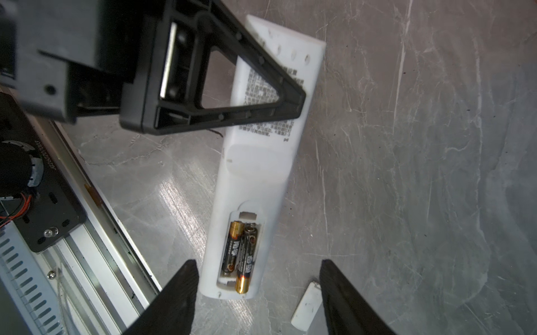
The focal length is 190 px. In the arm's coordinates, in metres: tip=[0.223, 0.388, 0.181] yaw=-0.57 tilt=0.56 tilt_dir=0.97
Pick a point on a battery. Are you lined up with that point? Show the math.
Battery: at (245, 262)
Going straight down, the gripper lands at: (258, 242)
Offset right in the image: about -0.010 m
Offset up in the image: about -0.012 m
Image right, in the arm's axes = (cos(yaw), sin(yaw)) = (cos(-0.57), sin(-0.57)) = (0.842, -0.540)
Image up, in the arm's axes = (-sin(yaw), cos(yaw)) = (0.540, 0.842)
Move = offset right * image right + offset up * image up = -0.010 * (0.842, -0.540) + (-0.012) * (0.540, 0.842) = (-0.015, -0.005) m
Target = tip + move = (0.223, 0.388) + (-0.015, -0.005) = (0.208, 0.383) m
Length of the move = sqrt((-0.015)^2 + (-0.005)^2) = 0.016 m
Lined up (within 0.02 m)? 0.016 < 0.02, so yes
